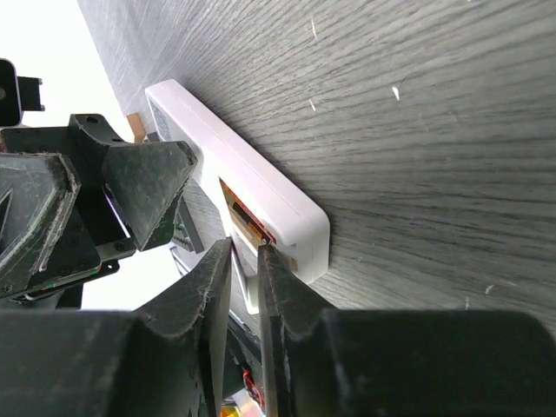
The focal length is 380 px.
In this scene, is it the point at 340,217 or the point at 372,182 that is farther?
the point at 340,217

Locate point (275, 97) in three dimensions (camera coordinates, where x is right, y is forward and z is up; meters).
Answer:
(-0.001, 0.136, 0.040)

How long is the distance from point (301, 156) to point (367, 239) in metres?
0.038

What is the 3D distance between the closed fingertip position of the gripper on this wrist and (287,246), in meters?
0.027

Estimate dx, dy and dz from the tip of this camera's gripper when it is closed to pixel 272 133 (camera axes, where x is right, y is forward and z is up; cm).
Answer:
(1.1, 0.0, 4.7)

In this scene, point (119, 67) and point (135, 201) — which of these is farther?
point (119, 67)

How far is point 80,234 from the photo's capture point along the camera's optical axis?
0.633 feet

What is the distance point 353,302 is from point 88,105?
557 mm

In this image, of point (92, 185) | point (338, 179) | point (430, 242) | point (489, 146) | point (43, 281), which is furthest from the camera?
point (92, 185)

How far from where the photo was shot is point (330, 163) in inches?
4.83

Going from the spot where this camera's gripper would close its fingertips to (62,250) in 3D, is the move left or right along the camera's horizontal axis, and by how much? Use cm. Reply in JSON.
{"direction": "left", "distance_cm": 9.5}

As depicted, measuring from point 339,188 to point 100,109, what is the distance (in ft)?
1.810

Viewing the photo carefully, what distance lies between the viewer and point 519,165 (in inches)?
2.80

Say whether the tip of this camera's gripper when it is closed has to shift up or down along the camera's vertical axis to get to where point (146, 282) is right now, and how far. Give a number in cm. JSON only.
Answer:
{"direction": "down", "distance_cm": 11.2}

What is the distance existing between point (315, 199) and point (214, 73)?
0.083 m

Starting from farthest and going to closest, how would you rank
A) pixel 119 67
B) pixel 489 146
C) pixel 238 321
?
pixel 119 67, pixel 238 321, pixel 489 146

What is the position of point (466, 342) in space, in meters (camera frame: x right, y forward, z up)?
(0.016, 0.034, -0.012)

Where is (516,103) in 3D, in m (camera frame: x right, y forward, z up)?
(0.041, 0.067, 0.018)

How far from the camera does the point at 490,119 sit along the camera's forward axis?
0.072 m

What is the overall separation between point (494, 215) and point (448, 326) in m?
0.054

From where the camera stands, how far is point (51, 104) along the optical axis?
53.4cm

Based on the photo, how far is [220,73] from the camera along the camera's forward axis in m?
0.170

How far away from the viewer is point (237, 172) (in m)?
0.149

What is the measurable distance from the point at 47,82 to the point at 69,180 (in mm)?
520

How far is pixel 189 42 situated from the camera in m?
0.187

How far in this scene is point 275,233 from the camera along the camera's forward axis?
0.425ft

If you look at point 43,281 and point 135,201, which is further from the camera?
point 135,201
